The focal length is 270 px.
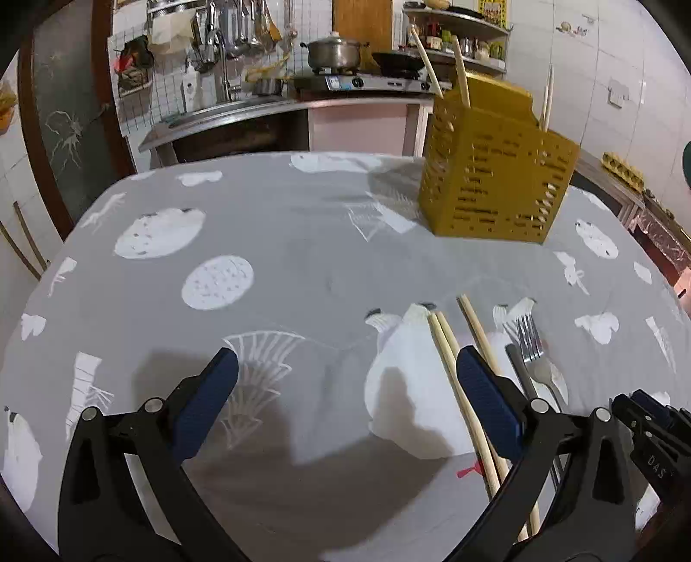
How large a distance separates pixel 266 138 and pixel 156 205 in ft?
2.510

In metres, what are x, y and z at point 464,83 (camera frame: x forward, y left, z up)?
(0.143, -0.086, 0.140)

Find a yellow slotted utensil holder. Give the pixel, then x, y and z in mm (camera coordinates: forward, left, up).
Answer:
(496,173), at (199, -136, 92)

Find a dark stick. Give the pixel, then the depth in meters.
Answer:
[518,367], 0.147 meters

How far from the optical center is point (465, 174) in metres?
0.203

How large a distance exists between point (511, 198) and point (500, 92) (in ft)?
0.403

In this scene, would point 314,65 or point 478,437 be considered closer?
point 478,437

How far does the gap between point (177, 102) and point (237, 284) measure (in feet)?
4.457

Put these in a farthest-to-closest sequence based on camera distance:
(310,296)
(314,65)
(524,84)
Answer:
(524,84) → (314,65) → (310,296)

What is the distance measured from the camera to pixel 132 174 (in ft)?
3.277

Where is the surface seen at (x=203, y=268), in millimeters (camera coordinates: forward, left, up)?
(204, 121, 6)

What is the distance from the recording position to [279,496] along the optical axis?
0.096m

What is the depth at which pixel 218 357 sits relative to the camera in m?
0.097

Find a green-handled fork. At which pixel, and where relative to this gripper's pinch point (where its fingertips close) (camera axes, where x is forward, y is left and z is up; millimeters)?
(529, 342), offset (31, -138, -15)

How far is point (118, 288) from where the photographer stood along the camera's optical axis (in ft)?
0.591

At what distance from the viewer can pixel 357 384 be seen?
0.474 ft

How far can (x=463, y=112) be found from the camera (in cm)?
16.5

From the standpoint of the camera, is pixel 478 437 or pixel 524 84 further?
pixel 524 84

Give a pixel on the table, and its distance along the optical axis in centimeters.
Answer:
(302, 259), 21.5 centimeters

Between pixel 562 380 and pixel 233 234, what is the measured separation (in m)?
0.306

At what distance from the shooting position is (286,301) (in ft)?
0.608
